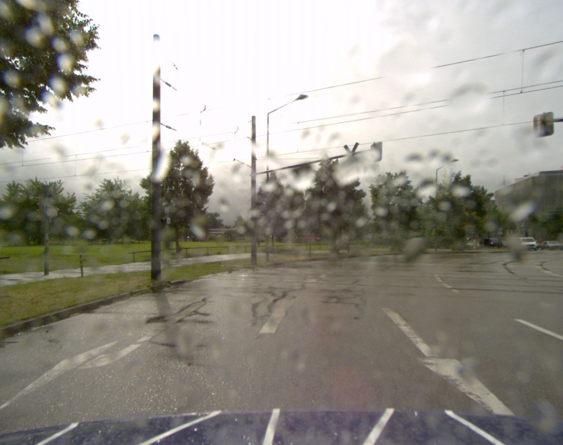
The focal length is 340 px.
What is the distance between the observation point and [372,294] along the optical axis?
9.71 m

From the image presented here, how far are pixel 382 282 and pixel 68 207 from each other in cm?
4881

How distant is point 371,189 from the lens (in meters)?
39.2

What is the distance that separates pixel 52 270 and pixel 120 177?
125 ft

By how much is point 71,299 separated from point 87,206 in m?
44.0

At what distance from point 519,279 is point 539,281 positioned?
2.19 ft

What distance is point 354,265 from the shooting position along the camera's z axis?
2002 centimetres

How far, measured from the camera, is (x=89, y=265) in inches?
815

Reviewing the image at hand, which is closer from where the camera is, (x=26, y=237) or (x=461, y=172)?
(x=461, y=172)

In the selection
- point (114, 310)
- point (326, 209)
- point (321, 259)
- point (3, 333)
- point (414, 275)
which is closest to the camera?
point (3, 333)

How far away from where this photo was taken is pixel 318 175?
32.1 m

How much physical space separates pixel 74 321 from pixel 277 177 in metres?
32.4

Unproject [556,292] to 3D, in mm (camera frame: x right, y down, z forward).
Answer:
(7996, 2045, 9787)

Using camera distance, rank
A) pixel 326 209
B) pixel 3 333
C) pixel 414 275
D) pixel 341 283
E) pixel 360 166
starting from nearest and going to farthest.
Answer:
pixel 3 333 < pixel 341 283 < pixel 414 275 < pixel 360 166 < pixel 326 209

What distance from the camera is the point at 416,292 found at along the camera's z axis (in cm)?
993

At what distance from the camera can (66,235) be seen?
162 ft

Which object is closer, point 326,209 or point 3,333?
point 3,333

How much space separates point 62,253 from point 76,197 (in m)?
26.4

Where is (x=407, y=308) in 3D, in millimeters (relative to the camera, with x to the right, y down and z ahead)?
(2945, 2001, 7758)

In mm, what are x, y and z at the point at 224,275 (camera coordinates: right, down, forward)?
(-2589, 2398, 15159)

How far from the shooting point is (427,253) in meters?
36.3

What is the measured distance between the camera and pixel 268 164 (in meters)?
21.7

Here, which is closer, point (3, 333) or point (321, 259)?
point (3, 333)
